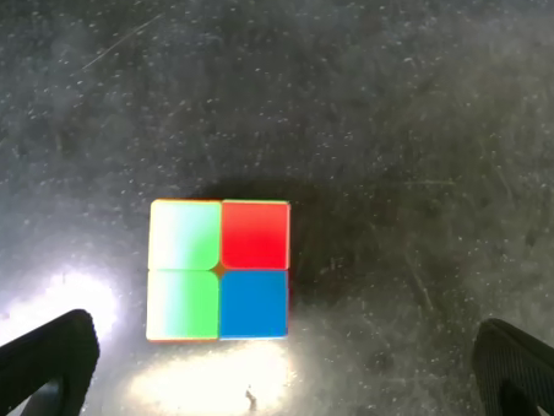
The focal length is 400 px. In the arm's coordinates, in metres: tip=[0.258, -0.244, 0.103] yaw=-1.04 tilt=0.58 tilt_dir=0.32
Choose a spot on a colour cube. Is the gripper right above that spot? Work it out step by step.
Colour cube: at (220, 270)
Going straight down, the gripper lands at: (269, 291)
Error right in the image ≈ -0.018 m
Error up in the image ≈ 0.007 m
Image right, in the arm's axes = (cos(yaw), sin(yaw)) = (cos(-1.04), sin(-1.04)) = (0.506, -0.862)
Image up, in the arm's axes = (-sin(yaw), cos(yaw)) = (0.862, 0.506)
Move = error right × image right + error up × image up = -0.018 × (0.506, -0.862) + 0.007 × (0.862, 0.506) = (-0.003, 0.019) m
Goal = tip + move = (0.258, -0.244) + (-0.003, 0.019) = (0.255, -0.225) m
Distance to move = √((-0.003)² + 0.019²) = 0.019 m
Lined up (within 0.02 m)? 0.019 < 0.02, so yes
